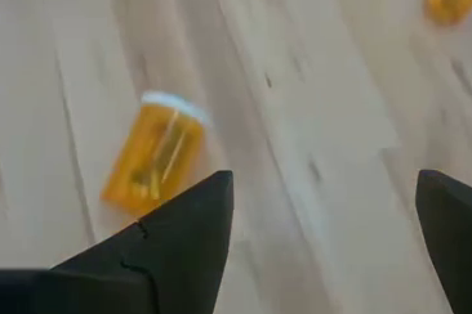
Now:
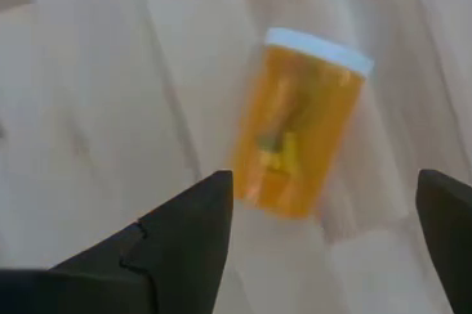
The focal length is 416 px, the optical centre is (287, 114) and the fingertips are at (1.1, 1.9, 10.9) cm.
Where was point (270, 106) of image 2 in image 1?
[140, 146]
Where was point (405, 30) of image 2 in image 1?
[242, 111]
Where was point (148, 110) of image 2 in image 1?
[53, 159]
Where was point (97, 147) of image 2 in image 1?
[8, 181]
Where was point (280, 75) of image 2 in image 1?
[149, 123]
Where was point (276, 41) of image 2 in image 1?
[148, 100]
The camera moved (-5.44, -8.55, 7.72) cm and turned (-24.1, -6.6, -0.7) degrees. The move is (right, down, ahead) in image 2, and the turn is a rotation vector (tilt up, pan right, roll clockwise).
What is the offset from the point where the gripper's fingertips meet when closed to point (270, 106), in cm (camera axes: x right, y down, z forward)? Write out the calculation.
In image 1: (140, 146)
Lens distortion: small
Without the rotation = (140, 146) rotated by (24.1, 6.6, 0.7) degrees = (186, -35)
Disparity in y = -35 - 106 = -141 px
Pixels from centre = -35 - 114 = -149 px
Depth = (focal length × move down - pixels from centre × move ahead) / disparity = (416 × (-8.55) - (-149) × 7.72) / (-141) = (-3556.8 - (-1150.28)) / (-141) = -2406.52 / (-141) = 17.1 cm
Right of the camera = (x - centre x) × depth / focal length = (270 - 287) × 17.1 / 416 = -0.7 cm
Down from the camera = (y - centre y) × depth / focal length = (106 - 114) × 17.1 / 416 = -0.3 cm
From the fingertips = (right, down, depth) - fingertips = (-0.7, -0.3, 17.1) - (1.1, 1.9, 10.9) = (-1.8, -2.2, 6.2) cm
If I closed now, would that point be between the fingertips? no
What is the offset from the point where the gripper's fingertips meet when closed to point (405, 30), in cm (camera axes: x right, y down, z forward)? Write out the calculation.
In image 1: (242, 111)
Lens distortion: small
Without the rotation = (242, 111) rotated by (24.1, 6.6, 0.7) degrees = (290, -76)
Disparity in x = 290 - 405 = -115 px
Pixels from centre = 290 - 287 = 3 px
Depth = (focal length × move right - pixels from centre × move ahead) / disparity = (416 × (-5.44) - 3 × 7.72) / (-115) = (-2263.04 - 23.16) / (-115) = -2286.2 / (-115) = 19.9 cm
Right of the camera = (x - centre x) × depth / focal length = (405 - 287) × 19.9 / 416 = 5.6 cm
Down from the camera = (y - centre y) × depth / focal length = (30 - 114) × 19.9 / 416 = -4.0 cm
From the fingertips = (right, down, depth) - fingertips = (5.6, -4.0, 19.9) - (1.1, 1.9, 10.9) = (4.5, -5.9, 9.0) cm
If I closed now, would that point be between the fingertips? no
